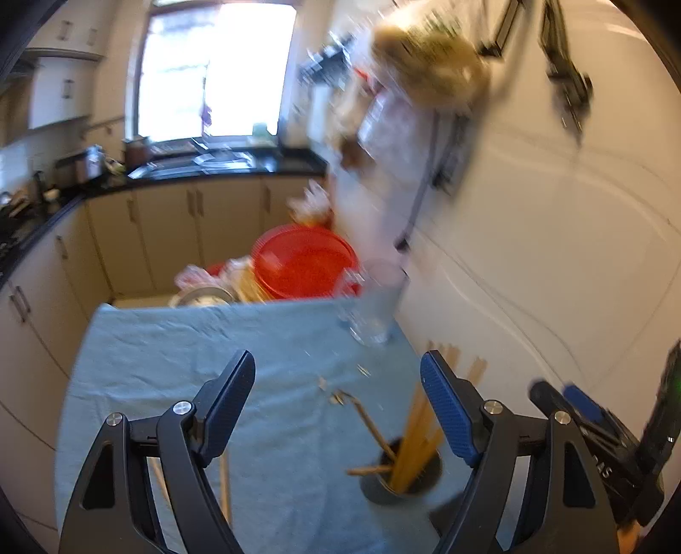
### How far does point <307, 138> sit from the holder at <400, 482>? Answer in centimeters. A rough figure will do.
187 cm.

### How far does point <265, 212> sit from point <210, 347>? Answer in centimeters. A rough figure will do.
106 cm.

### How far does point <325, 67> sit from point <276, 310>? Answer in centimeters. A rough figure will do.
126 cm.

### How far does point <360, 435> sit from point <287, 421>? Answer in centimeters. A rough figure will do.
11 cm.

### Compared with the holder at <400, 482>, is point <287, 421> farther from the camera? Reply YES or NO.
YES.

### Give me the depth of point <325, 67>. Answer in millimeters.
1001 mm.

